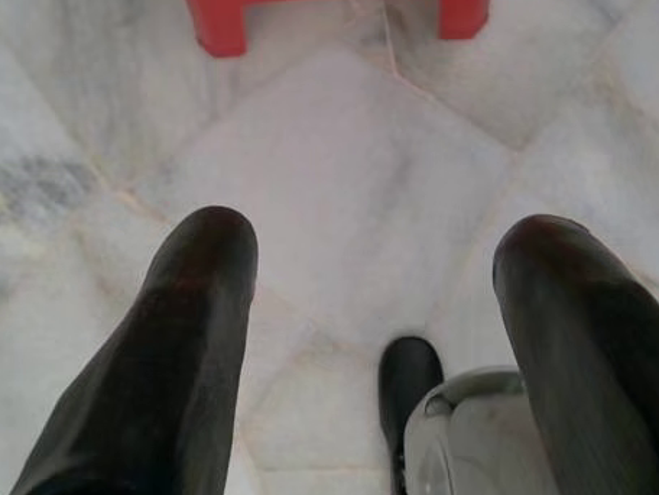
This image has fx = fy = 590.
Work out how far the point at [281, 181] is from the camera's viewpoint. I need it in cm. Answer: 67.9 cm or so.
How far into the scene is the point at [372, 449], counting from the camera, in cm? Answer: Estimated at 64.1 cm.
Estimate depth: the point at [476, 45]. I need it in cm. Answer: Somewhere near 68.6 cm.
Tell me the distance from the camera to the point at [343, 96]. I need it in cm. Answer: Looks like 68.7 cm.
Tell me how far into the scene the point at [301, 222] sits, measured from the camera. I need it in cm. Answer: Roughly 67.2 cm from the viewpoint.
The point at [321, 362] is how far from the camera, in cm? Answer: 65.4 cm, roughly.
Looking at this photo, what's the depth of the point at [246, 442], in cm? Answer: I'd say 65.0 cm.
